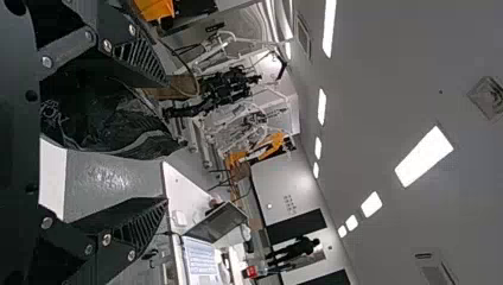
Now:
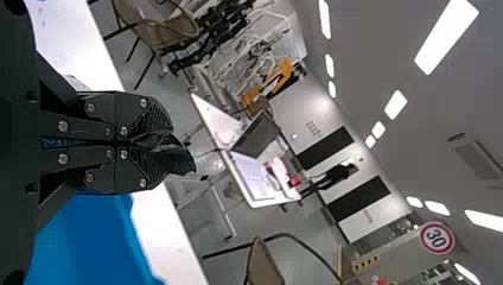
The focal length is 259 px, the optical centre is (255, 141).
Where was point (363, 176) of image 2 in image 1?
[329, 266]
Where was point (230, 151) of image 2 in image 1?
[183, 236]
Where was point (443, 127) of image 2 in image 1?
[413, 241]
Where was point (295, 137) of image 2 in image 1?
[270, 207]
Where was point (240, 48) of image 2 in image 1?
[237, 111]
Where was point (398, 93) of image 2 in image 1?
[375, 194]
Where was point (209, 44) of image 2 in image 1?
[208, 103]
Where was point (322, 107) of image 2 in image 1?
[303, 184]
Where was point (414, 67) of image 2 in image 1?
[393, 176]
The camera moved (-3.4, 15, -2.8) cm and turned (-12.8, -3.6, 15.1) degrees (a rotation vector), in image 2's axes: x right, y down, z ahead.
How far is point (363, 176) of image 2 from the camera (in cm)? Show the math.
In image 1: (329, 266)
Lens distortion: small
With the camera's turn undone = (329, 266) rotated by (12.8, 3.6, -15.1) degrees = (363, 179)
Shift in y = 179 − 176 = 3 px, too small to triangulate
Estimated depth ≈ 882.1 cm
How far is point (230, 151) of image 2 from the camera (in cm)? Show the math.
In image 1: (183, 236)
Lens distortion: small
With the camera's turn undone = (183, 236) rotated by (12.8, 3.6, -15.1) degrees = (222, 186)
Shift in y = 186 − 151 = 35 px
Pixels from centre = 186 − 141 = 45 px
Depth = (focal length × move down − pixels from centre × move ahead) / shift = (259 × 15 − 45 × (-2.8)) / 35 = (3885 − (-126)) / 35 = 4011 / 35 = 114.6 cm
